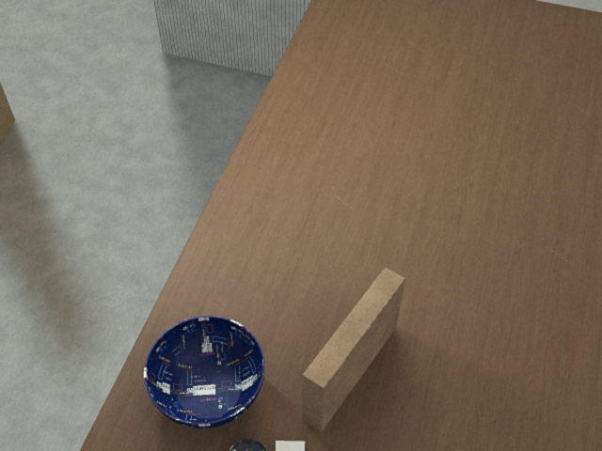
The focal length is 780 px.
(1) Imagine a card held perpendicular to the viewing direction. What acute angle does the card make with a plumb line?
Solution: 52°
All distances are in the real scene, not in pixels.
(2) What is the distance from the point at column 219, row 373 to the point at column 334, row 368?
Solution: 23.6 cm
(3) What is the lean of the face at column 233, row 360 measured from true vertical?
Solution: 44°
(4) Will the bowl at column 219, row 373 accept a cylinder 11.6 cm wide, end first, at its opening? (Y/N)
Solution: Y
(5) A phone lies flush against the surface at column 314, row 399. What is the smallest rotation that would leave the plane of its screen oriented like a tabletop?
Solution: 90°
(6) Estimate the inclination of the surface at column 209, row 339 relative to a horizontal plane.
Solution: 57°
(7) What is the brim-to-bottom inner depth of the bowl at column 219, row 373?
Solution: 7.1 cm
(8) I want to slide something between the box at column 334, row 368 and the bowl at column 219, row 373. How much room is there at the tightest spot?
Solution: 6.4 cm
